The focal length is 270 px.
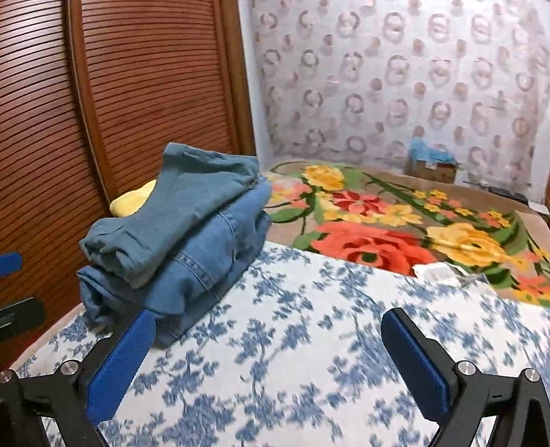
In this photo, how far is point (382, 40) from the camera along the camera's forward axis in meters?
1.494

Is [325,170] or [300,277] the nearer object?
[300,277]

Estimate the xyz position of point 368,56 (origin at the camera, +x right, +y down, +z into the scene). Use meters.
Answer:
(0.663, -1.180, 1.605)

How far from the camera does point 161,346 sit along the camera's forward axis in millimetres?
283

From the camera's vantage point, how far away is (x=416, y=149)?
67.52 inches

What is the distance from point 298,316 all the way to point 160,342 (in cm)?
16.9

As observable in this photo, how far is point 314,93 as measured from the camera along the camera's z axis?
1.965 metres

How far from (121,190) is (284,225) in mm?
598

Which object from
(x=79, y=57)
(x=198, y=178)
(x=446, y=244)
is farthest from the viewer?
(x=446, y=244)

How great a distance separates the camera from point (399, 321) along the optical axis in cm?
9.7

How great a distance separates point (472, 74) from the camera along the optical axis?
4.200ft

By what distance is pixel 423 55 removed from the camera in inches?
55.26

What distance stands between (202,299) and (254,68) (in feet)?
7.328

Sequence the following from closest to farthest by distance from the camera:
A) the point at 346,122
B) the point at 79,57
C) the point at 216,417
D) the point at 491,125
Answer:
the point at 216,417, the point at 79,57, the point at 491,125, the point at 346,122

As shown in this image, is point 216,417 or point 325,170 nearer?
point 216,417

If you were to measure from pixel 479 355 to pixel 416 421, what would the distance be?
112mm

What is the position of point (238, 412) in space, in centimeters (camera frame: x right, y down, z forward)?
(-3.4, 17.7, 21.4)

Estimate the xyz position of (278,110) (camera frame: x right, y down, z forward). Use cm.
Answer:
(3.1, -95.2, 219.7)

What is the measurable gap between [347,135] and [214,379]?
2.039m

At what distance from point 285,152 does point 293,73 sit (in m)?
0.699

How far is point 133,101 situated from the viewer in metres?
0.811

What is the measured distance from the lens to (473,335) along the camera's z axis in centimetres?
24.3

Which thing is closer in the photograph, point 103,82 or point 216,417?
point 216,417
